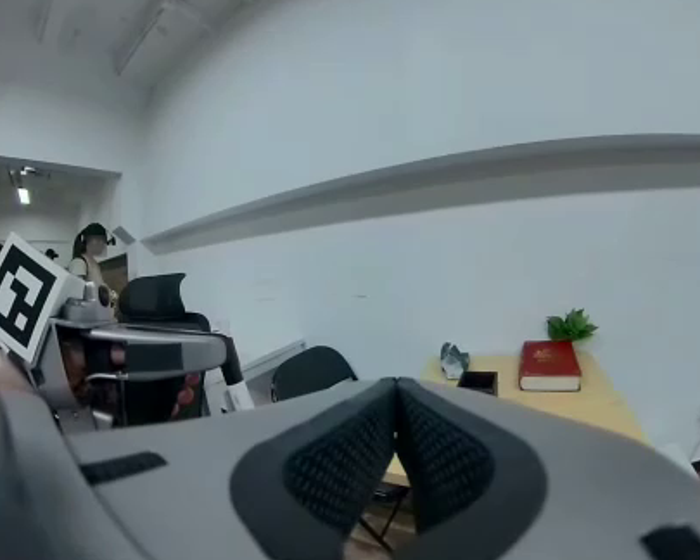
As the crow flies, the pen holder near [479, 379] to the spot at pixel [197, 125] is 228 cm.
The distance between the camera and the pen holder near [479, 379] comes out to 58 cm.
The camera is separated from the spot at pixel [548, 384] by 60 cm.
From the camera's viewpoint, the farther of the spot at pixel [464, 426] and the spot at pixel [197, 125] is the spot at pixel [197, 125].
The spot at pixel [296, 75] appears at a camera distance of 113 cm.
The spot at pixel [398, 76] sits 85 cm from the camera.
